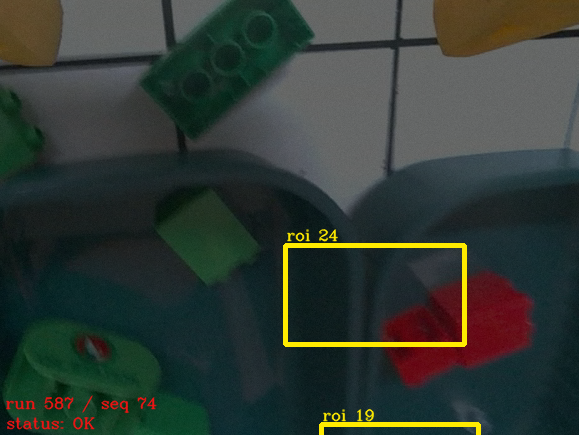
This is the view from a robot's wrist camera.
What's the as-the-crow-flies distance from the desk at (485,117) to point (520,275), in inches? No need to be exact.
4in.

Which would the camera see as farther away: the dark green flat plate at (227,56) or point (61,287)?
Point (61,287).

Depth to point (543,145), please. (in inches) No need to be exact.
10in.

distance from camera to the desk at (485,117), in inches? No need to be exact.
10in.

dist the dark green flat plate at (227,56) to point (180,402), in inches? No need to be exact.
7in.

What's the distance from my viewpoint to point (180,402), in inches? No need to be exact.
11in.

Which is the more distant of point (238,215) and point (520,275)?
Point (520,275).

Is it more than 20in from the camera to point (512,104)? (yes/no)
No.

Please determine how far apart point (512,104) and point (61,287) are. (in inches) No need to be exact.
9in.

